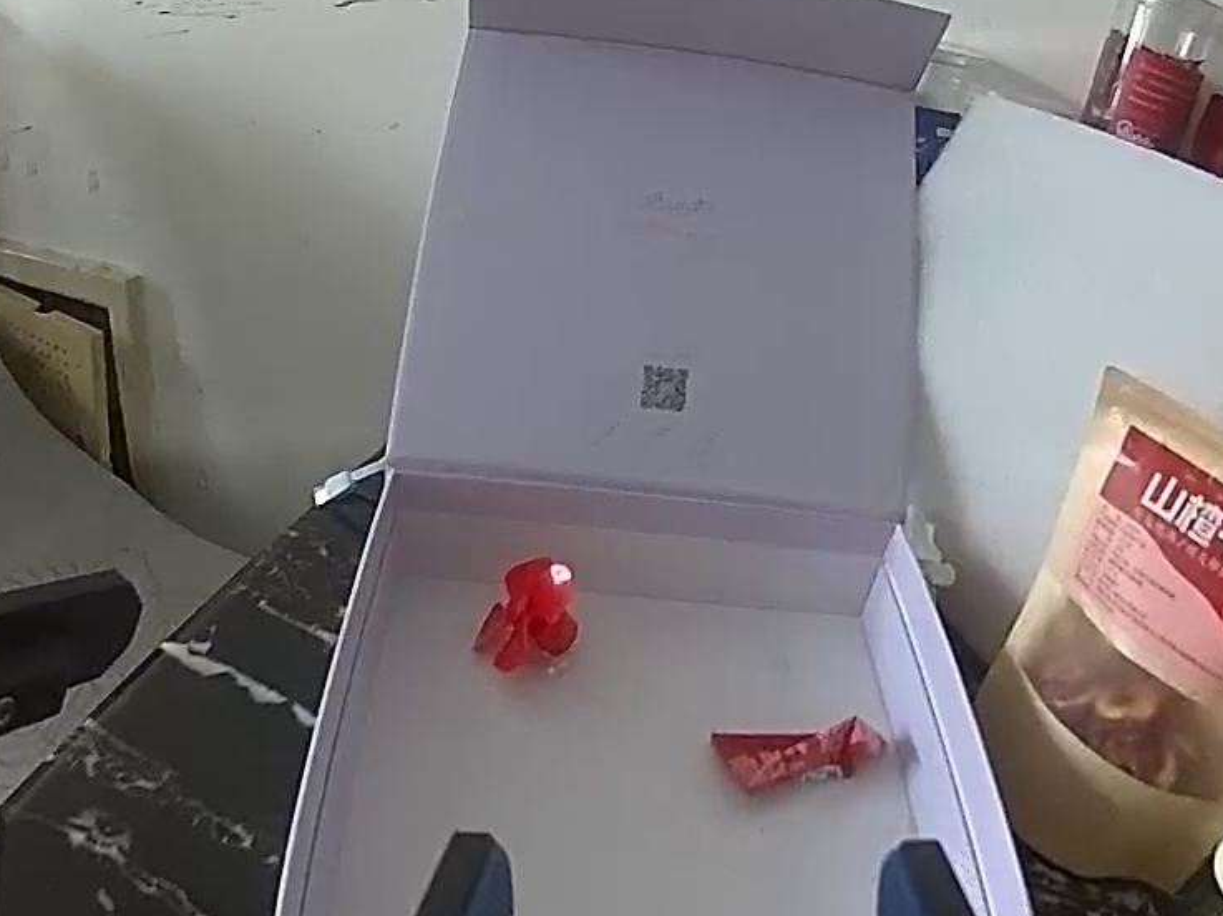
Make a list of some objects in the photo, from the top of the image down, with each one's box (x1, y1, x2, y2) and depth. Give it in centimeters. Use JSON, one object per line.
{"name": "red wrapped candy", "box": [473, 558, 577, 672], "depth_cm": 40.3}
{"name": "red wrapped candy", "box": [710, 717, 889, 795], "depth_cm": 38.5}

